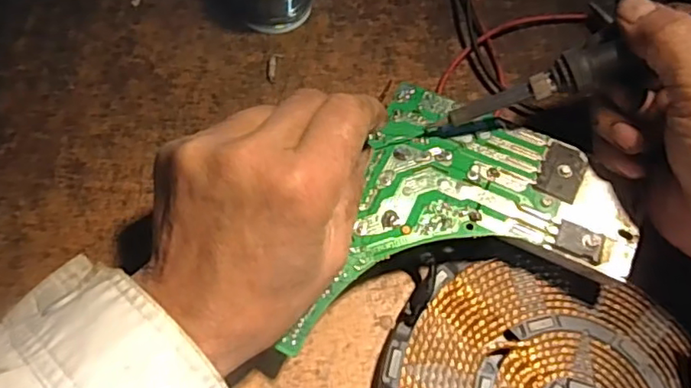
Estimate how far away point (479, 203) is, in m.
0.282
